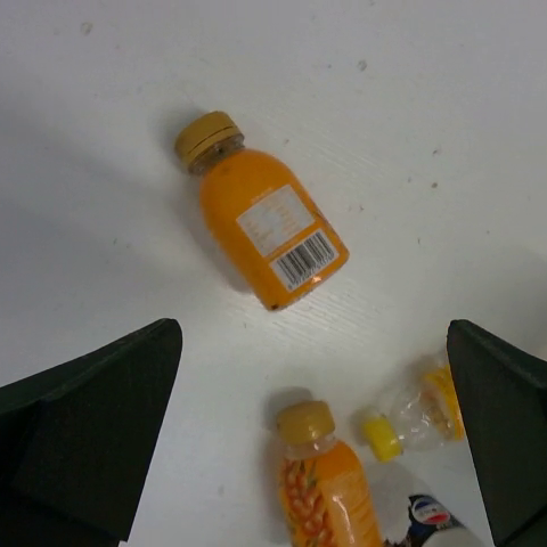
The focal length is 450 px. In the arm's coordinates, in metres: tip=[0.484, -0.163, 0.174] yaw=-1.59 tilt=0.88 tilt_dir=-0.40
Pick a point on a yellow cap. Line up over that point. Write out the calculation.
Yellow cap: at (211, 128)
Going straight down, the gripper lands at: (219, 283)
Offset right in the image: about -0.010 m
Offset up in the image: about 0.094 m
Image right, in the arm's axes = (cos(yaw), sin(yaw)) = (cos(-1.59), sin(-1.59)) = (-0.019, -1.000)
Image up, in the arm's axes = (-sin(yaw), cos(yaw)) = (1.000, -0.019)
Move = offset right * image right + offset up * image up = -0.010 * (-0.019, -1.000) + 0.094 * (1.000, -0.019) = (0.094, 0.008) m
Target = tip + move = (0.484, -0.163) + (0.094, 0.008) = (0.578, -0.155) m
Length of the move = sqrt(0.094^2 + 0.008^2) = 0.094 m
Lined up before moving (within 0.02 m)? 0.094 >= 0.02, so no
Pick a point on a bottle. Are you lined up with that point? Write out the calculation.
Bottle: at (264, 221)
Going straight down, the gripper lands at: (219, 283)
Offset right in the image: about 0.014 m
Offset up in the image: about 0.039 m
Image right, in the arm's axes = (cos(yaw), sin(yaw)) = (cos(-1.59), sin(-1.59)) = (-0.019, -1.000)
Image up, in the arm's axes = (-sin(yaw), cos(yaw)) = (1.000, -0.019)
Move = offset right * image right + offset up * image up = 0.014 * (-0.019, -1.000) + 0.039 * (1.000, -0.019) = (0.039, -0.015) m
Target = tip + move = (0.484, -0.163) + (0.039, -0.015) = (0.523, -0.178) m
Length of the move = sqrt(0.039^2 + (-0.015)^2) = 0.042 m
Lined up (within 0.02 m)? 0.042 >= 0.02, so no
